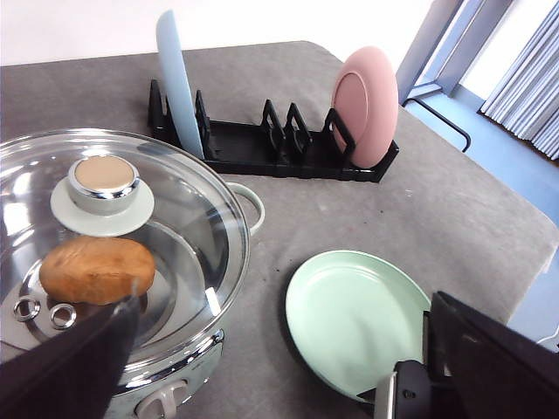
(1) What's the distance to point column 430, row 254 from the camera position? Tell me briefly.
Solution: Point column 430, row 254 appears at a camera distance of 648 millimetres.
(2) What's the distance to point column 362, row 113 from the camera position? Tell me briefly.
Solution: Point column 362, row 113 appears at a camera distance of 628 millimetres.
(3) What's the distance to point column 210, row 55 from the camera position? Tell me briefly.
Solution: Point column 210, row 55 appears at a camera distance of 889 millimetres.
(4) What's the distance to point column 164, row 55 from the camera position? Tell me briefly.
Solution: Point column 164, row 55 appears at a camera distance of 476 millimetres.
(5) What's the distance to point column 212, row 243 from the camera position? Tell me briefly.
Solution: Point column 212, row 243 appears at a camera distance of 410 millimetres.
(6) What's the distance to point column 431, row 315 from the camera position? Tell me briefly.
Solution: Point column 431, row 315 appears at a camera distance of 108 millimetres.
